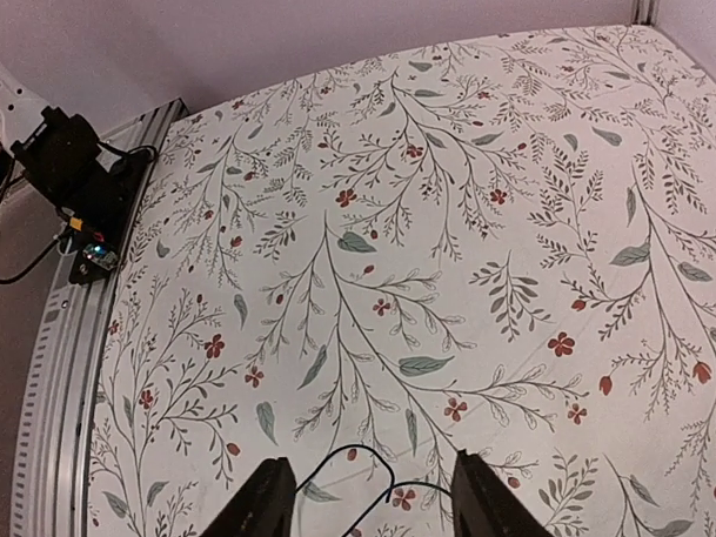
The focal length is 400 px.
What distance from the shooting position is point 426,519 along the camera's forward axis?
0.645ft

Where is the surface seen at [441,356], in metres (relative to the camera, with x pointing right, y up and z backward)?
(0.053, -0.056, -0.247)

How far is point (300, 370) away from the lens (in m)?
0.266

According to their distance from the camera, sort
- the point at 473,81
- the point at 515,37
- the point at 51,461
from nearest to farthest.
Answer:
1. the point at 51,461
2. the point at 473,81
3. the point at 515,37

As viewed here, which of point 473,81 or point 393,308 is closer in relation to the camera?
point 393,308

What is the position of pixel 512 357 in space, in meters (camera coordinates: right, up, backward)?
(0.096, -0.056, -0.234)

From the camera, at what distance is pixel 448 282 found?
273mm

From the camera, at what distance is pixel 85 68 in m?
0.461

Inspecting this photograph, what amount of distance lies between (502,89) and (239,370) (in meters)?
0.360

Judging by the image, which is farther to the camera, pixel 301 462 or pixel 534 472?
pixel 301 462

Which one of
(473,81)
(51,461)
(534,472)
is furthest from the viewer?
(473,81)

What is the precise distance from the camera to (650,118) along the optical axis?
302 mm

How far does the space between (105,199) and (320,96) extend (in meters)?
0.275

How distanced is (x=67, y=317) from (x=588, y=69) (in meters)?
0.636

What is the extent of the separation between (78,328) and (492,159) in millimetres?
436

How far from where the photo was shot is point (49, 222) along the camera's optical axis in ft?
1.566

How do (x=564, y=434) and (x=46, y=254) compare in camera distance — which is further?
(x=46, y=254)

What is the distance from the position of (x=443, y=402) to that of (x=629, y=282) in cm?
15.4

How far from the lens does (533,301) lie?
0.817ft

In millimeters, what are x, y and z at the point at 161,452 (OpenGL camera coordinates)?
(-149, -139, -256)

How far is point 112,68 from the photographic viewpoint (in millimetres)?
474

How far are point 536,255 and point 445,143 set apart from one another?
138mm

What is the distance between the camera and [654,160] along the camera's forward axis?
27.8 cm
